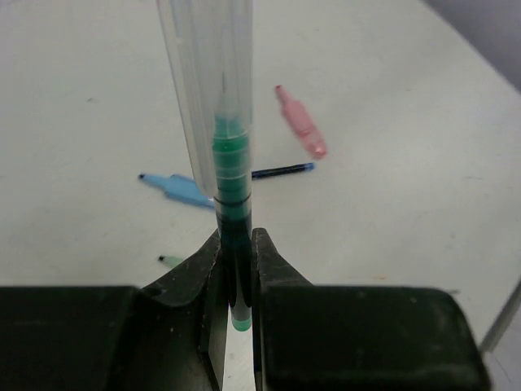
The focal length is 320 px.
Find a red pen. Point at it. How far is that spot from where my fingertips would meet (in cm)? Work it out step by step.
Where the fingertips would meet: pixel (242, 234), depth ≈ 14.9 cm
Red pen: pixel (295, 114), depth ≈ 42.5 cm
Ahead = object depth − fingertip depth = 42.5 − 14.9 = 27.6 cm
Right of the fingertips ≈ 6.1 cm
Down from the fingertips ≈ -12.8 cm
Straight-line distance = √(ahead² + right² + down²) = √(27.6² + 6.1² + (-12.8)²) = 31.0 cm
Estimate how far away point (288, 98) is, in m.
0.432
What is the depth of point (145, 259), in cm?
33.5
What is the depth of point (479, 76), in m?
0.551
